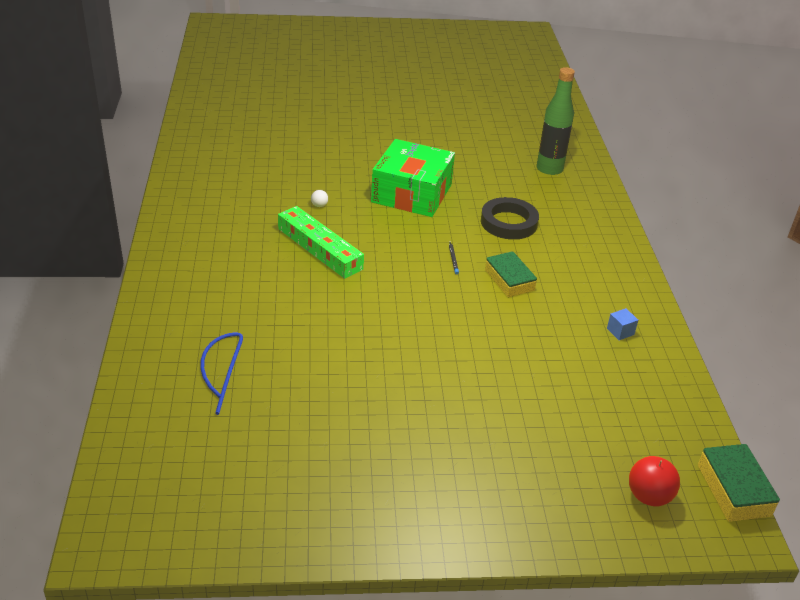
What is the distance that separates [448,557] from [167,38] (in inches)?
132.55

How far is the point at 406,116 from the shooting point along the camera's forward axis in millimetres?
2249

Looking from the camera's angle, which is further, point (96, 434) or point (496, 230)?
point (496, 230)

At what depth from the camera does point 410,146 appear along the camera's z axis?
1984 mm

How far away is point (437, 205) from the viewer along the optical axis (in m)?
1.946

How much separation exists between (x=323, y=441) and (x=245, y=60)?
131.1cm

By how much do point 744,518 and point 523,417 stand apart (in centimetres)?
35.4

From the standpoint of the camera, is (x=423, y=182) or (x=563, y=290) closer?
(x=563, y=290)

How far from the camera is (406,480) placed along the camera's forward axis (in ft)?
4.586

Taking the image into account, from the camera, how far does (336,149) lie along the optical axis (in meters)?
2.114

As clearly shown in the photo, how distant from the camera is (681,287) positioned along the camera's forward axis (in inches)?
116.47

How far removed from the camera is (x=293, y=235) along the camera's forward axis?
183.3 centimetres

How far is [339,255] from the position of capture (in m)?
1.751

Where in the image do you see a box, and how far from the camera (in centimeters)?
(412, 177), 189.1 centimeters

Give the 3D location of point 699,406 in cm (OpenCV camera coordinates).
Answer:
(48.6, 17.3, 155.1)

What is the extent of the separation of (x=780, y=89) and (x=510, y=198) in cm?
262.9

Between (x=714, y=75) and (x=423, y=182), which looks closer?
(x=423, y=182)

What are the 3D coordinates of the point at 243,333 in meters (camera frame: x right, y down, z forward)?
(-0.267, 0.057, 1.627)
